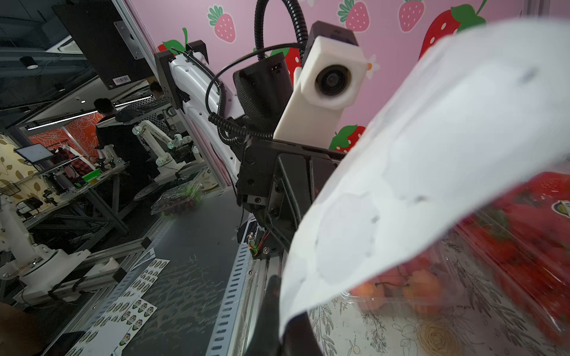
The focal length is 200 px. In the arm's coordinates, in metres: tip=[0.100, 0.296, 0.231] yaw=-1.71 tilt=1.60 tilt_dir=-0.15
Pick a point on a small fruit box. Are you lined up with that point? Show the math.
Small fruit box: pixel (416, 288)
Where the gripper would land if lowered straight down: below the image
Offset right in the image ≈ 0.108 m
Offset up in the image ≈ 0.101 m
Image right, in the arm's axes = (cos(yaw), sin(yaw)) = (cos(-1.71), sin(-1.71)) = (-0.139, -0.990)
Image up, in the arm's axes = (-sin(yaw), cos(yaw)) = (0.990, -0.139)
Move = offset right · image right + offset up · image up = 0.108 · (-0.139, -0.990) + 0.101 · (0.990, -0.139) = (0.085, -0.121) m
Goal = tip + move = (0.100, 0.296) + (0.085, -0.121) = (0.185, 0.175) m
Length of the move = √(0.085² + (-0.121)²) = 0.148 m
Lined up (within 0.02 m)? 0.148 ≥ 0.02, so no
